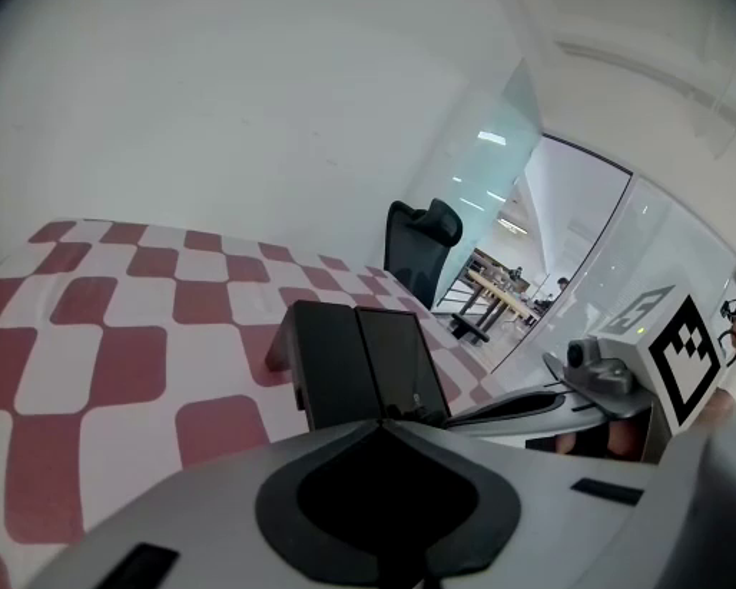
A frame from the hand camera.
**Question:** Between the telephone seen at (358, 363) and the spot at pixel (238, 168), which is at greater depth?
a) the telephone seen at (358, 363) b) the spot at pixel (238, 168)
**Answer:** b

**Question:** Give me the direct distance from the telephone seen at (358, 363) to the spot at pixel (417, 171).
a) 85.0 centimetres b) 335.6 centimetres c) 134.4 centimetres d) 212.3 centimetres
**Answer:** c

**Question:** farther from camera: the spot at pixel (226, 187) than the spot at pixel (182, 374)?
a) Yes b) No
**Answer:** a

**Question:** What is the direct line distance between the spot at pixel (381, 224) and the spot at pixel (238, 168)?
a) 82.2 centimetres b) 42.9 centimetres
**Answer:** a

